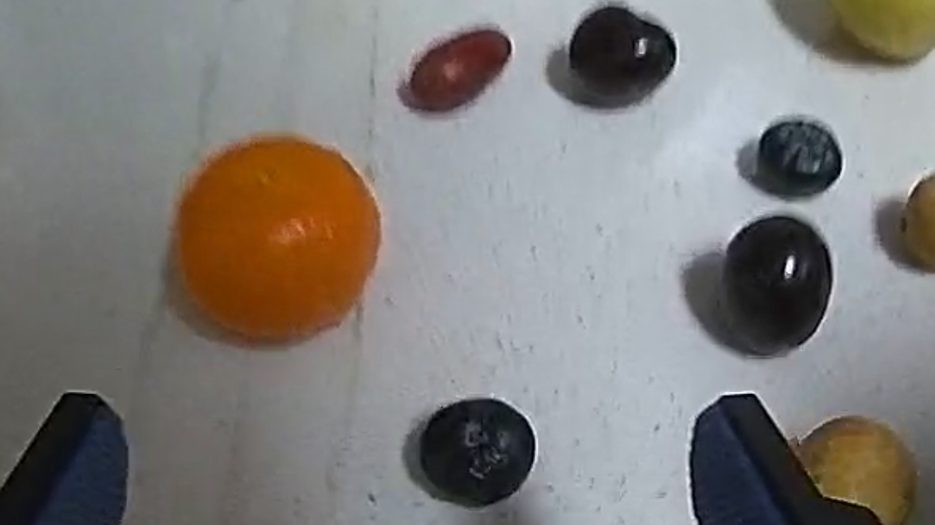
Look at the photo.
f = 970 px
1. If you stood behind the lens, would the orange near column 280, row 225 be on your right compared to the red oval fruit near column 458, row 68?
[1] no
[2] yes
1
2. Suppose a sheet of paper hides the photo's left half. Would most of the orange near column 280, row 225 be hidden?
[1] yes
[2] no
1
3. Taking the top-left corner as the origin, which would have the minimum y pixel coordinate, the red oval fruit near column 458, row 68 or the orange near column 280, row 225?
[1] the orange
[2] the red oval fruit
2
